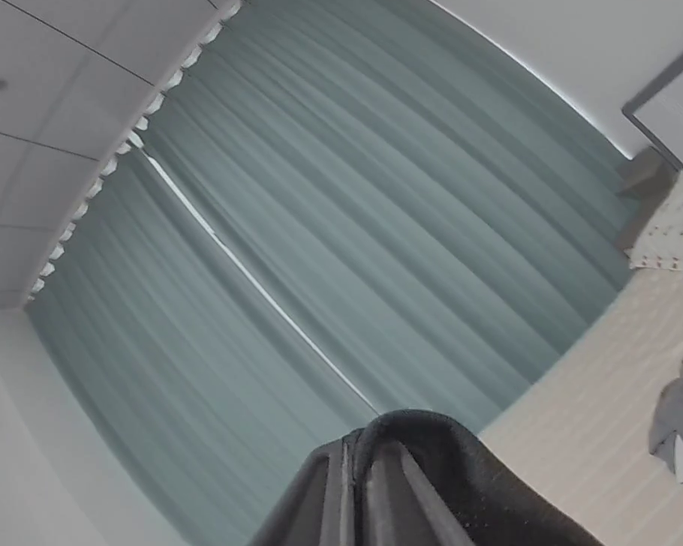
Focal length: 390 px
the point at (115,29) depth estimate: 5.1 ft
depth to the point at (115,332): 7.3 ft
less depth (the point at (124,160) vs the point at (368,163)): the point at (368,163)
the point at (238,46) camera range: 6.5 ft
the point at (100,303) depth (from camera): 7.4 ft
